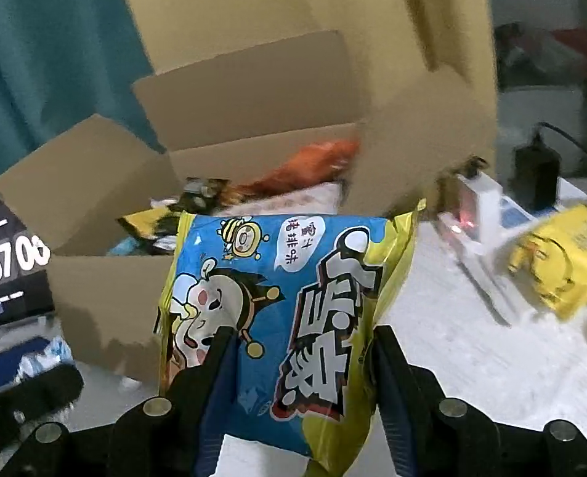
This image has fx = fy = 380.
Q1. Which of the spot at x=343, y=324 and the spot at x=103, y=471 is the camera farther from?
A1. The spot at x=343, y=324

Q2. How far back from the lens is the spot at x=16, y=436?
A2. ~11.4 cm

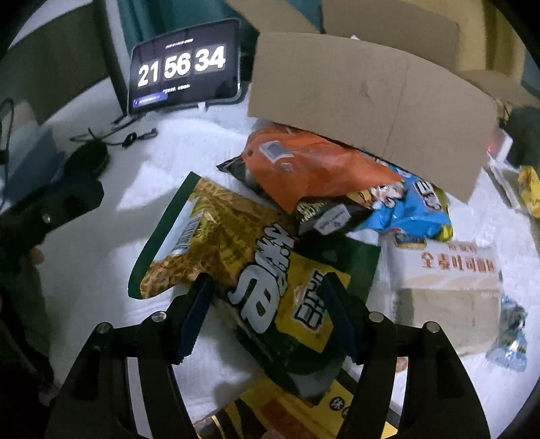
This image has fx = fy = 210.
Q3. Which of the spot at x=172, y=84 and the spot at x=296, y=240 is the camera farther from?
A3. The spot at x=172, y=84

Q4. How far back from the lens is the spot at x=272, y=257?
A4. ~13.1 cm

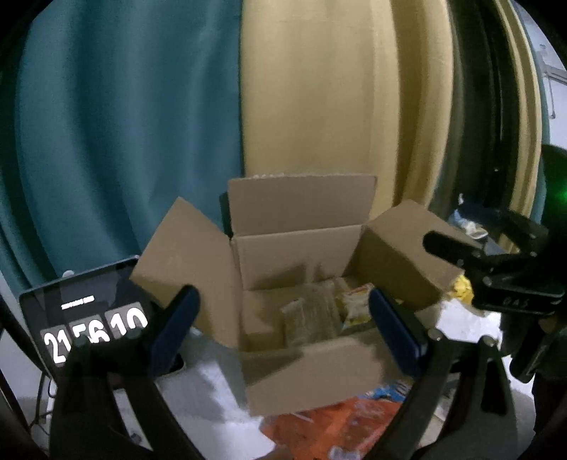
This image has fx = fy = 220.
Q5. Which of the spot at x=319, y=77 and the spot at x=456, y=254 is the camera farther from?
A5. The spot at x=319, y=77

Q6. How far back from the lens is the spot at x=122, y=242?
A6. ~25.9 cm

